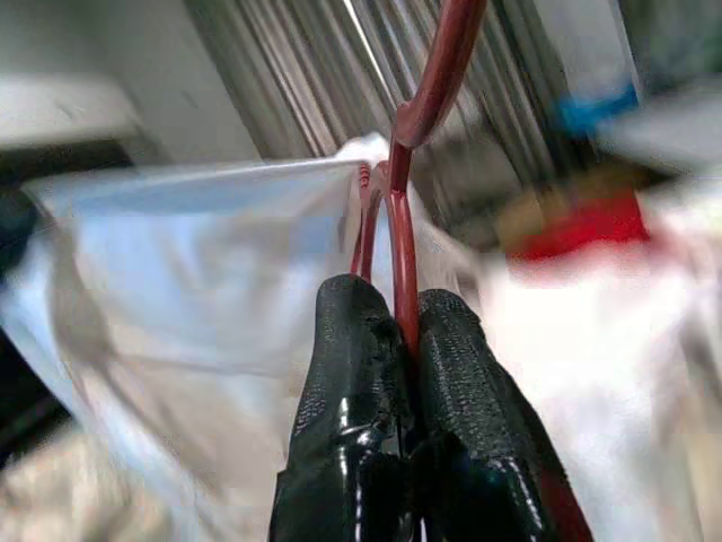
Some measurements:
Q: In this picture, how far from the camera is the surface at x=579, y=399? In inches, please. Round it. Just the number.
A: 12
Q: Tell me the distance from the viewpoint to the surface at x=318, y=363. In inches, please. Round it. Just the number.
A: 3
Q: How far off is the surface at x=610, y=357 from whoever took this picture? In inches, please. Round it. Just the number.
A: 12
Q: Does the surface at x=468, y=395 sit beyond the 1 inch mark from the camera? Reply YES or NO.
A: YES
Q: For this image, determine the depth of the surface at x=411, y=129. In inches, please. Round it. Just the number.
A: 3
